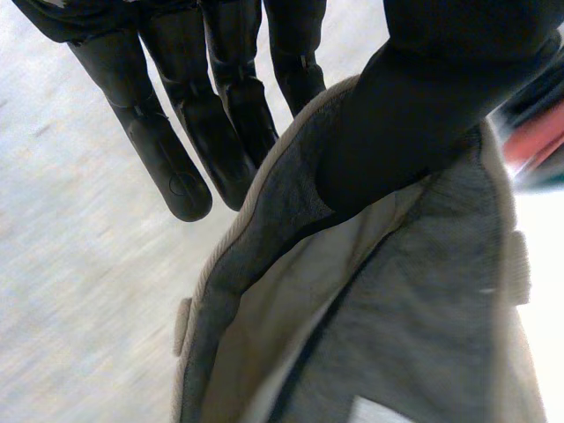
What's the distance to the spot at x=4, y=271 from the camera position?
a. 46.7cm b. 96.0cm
a.
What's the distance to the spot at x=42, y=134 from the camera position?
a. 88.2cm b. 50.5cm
b.
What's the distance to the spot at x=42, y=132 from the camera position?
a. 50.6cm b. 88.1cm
a.
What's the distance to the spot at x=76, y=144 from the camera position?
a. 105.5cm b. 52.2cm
b.
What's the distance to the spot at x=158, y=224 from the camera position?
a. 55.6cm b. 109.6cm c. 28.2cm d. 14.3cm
a.
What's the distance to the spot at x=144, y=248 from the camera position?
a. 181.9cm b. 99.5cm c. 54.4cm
c.
